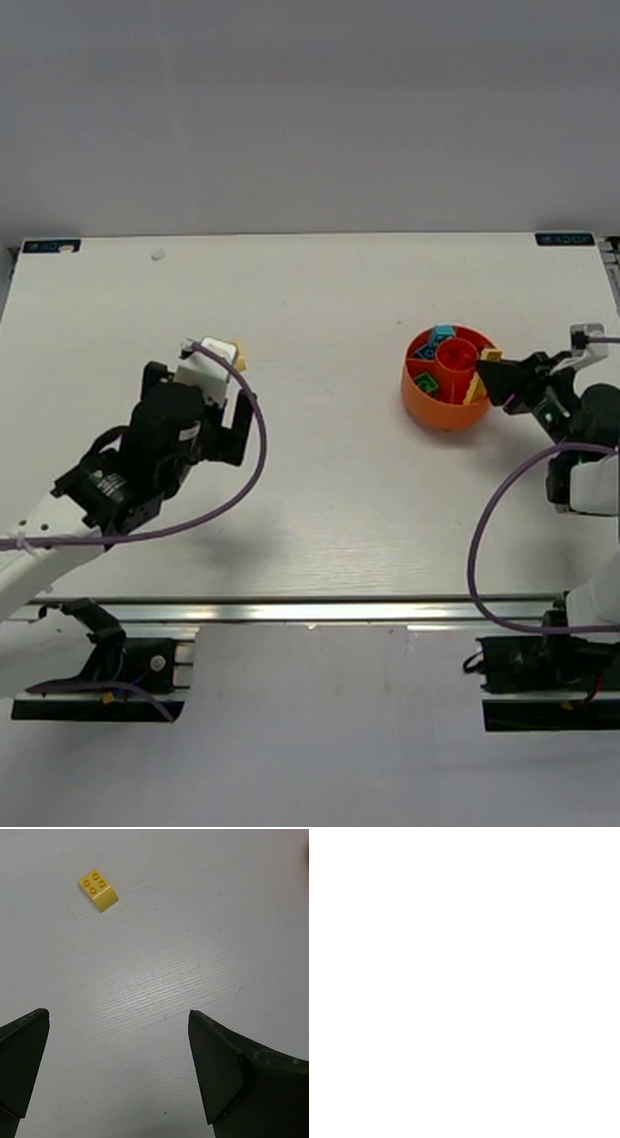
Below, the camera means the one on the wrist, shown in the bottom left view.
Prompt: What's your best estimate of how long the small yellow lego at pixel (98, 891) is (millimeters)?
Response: 58 millimetres

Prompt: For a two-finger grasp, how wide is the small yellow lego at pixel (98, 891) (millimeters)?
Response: 32 millimetres

